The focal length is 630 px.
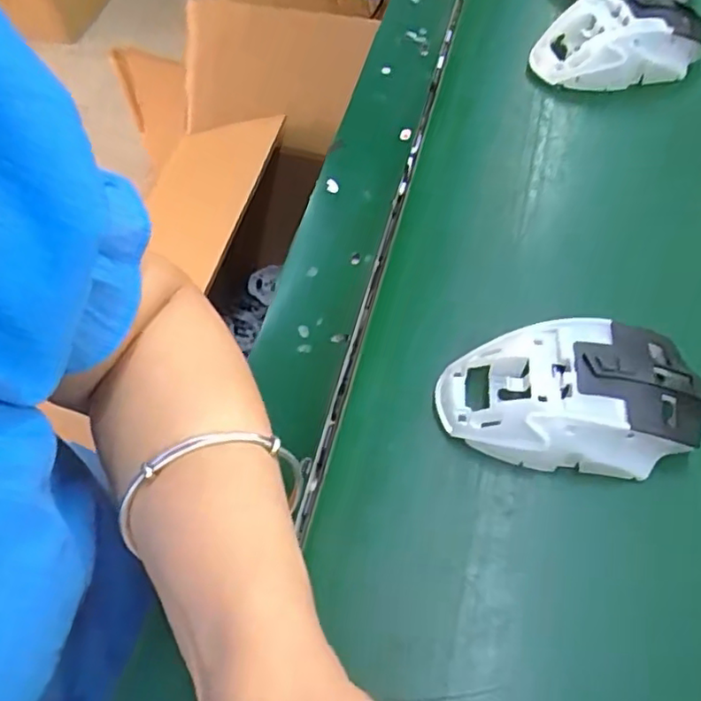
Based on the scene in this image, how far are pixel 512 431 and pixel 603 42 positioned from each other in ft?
0.91

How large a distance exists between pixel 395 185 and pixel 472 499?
0.639 ft

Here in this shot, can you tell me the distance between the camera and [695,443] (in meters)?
0.27

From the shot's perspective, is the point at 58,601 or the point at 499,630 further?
the point at 499,630

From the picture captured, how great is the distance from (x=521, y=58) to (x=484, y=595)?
1.150 feet

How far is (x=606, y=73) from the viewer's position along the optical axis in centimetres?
40.2

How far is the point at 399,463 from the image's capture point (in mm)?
301

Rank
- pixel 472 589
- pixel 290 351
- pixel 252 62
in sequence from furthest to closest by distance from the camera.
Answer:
pixel 252 62 > pixel 290 351 > pixel 472 589

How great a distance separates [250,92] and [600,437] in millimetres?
852

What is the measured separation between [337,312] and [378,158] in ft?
0.39

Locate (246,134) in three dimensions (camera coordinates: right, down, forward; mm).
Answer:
(-154, -320, 933)

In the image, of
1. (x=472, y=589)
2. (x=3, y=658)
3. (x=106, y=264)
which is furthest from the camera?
(x=472, y=589)

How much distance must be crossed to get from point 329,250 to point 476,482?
153mm

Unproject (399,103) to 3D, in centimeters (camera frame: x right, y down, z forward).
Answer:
(3.2, -16.0, 40.8)

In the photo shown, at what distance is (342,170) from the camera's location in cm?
38.7

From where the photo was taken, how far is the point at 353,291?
13.36 inches

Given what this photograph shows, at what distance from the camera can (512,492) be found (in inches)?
11.10

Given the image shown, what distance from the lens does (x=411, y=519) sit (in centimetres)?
28.3

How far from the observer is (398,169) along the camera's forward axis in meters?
0.39

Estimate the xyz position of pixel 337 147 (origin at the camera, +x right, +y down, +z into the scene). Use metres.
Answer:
(-0.008, -0.128, 0.398)

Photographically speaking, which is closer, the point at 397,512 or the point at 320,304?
the point at 397,512

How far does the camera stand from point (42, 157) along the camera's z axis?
0.18 meters
